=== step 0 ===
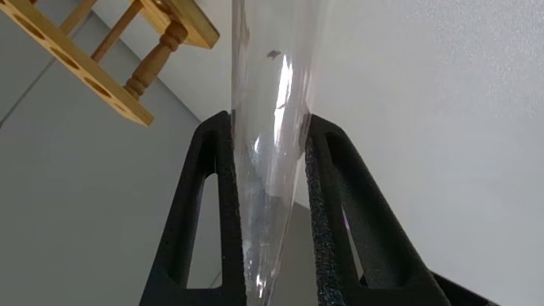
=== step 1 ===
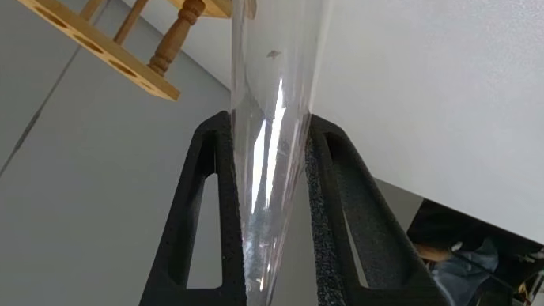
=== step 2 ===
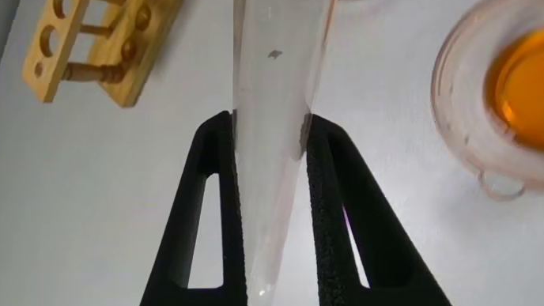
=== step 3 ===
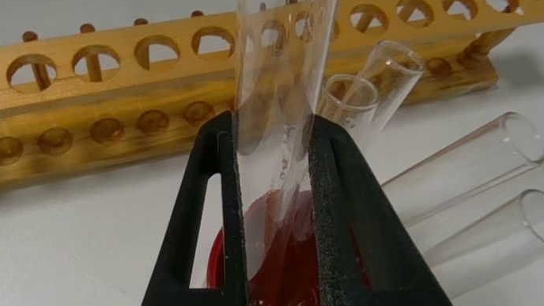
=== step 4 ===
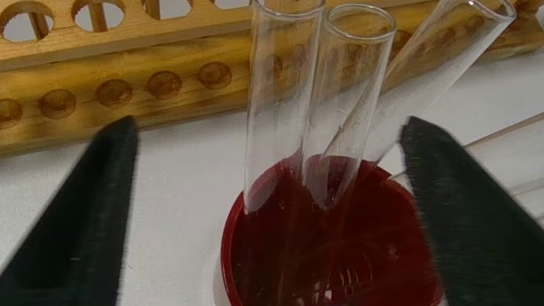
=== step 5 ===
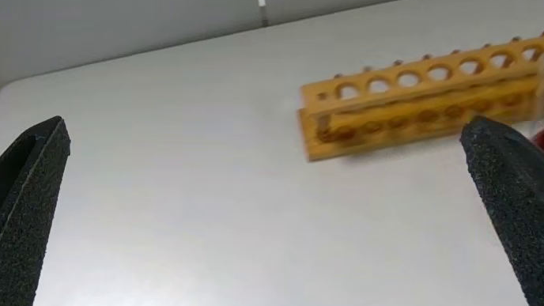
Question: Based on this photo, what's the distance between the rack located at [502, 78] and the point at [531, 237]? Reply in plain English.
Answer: I get 41.7 cm.

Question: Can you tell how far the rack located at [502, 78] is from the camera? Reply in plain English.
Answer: Close to 48.2 cm.

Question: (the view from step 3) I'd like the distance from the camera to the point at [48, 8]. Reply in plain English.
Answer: It's about 34.7 cm away.

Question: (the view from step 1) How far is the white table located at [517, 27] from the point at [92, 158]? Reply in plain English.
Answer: Close to 47.5 cm.

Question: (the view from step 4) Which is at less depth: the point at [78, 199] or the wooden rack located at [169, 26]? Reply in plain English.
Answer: The point at [78, 199] is closer to the camera.

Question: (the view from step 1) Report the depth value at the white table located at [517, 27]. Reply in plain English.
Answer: I'd say 23.1 cm.

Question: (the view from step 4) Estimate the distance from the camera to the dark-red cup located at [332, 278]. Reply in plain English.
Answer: 21.0 cm or so.

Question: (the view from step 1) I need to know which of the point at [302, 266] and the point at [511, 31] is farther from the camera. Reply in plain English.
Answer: The point at [302, 266] is farther.

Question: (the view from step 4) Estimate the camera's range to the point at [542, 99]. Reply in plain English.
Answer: Close to 34.1 cm.

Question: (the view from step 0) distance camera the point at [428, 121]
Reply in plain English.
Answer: The camera is 30.0 cm from the point at [428, 121].

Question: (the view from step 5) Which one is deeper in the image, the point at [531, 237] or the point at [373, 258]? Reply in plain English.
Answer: The farther one is the point at [373, 258].

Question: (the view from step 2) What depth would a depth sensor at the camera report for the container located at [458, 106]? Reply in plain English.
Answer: It's 25.7 cm away.

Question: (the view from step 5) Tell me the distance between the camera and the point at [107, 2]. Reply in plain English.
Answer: Approximately 60.6 cm.

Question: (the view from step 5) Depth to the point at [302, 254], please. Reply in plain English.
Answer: Close to 49.8 cm.

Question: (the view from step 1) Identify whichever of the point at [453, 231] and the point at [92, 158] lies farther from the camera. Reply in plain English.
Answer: Looks like the point at [453, 231].

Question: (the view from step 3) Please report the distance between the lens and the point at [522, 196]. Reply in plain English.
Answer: Roughly 15.7 cm.

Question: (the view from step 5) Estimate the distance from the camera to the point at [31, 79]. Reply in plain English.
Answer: Roughly 67.8 cm from the viewpoint.

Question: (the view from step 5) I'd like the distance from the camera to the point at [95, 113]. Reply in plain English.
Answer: About 63.0 cm from the camera.

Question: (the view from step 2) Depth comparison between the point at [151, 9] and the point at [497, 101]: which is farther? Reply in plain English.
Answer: The point at [151, 9].

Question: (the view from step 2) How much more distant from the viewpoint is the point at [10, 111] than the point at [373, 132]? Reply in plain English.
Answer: Approximately 23.7 cm.

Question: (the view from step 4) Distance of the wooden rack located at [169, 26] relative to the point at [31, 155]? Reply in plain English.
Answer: approx 11.6 cm

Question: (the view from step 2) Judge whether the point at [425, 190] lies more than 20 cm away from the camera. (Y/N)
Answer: Y

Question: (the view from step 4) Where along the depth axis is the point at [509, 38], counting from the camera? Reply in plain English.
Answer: Approximately 33.8 cm.

